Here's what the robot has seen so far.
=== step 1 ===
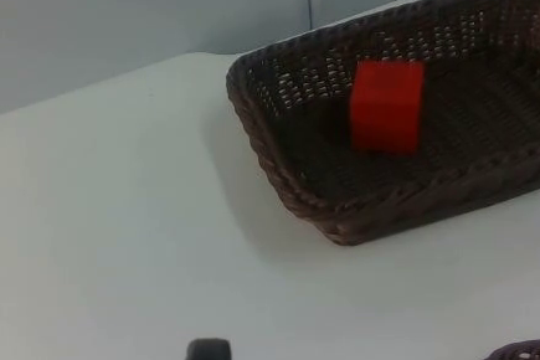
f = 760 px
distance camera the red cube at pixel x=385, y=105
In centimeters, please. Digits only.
55.3
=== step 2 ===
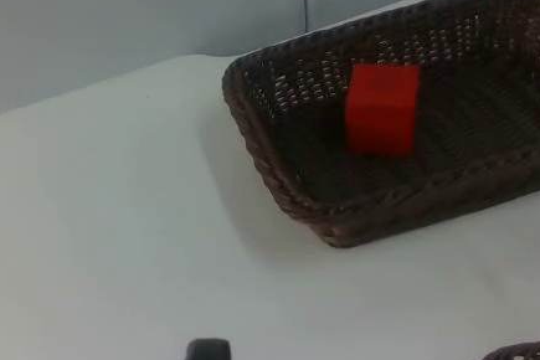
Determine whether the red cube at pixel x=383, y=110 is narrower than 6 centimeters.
yep
